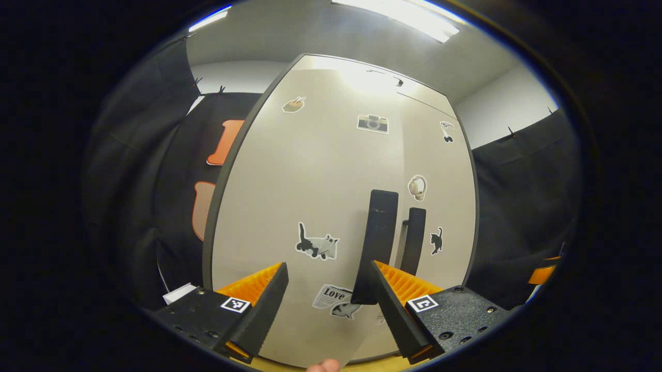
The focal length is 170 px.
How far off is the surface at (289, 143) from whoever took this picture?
approx. 9.5 inches
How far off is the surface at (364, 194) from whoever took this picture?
approx. 9.4 inches
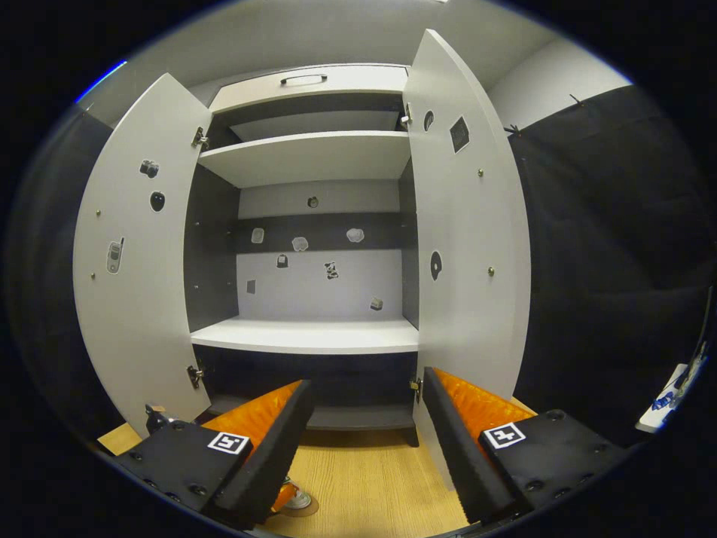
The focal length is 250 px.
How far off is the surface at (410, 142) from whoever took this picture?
approx. 16.6 inches
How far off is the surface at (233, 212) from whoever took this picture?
approx. 25.2 inches
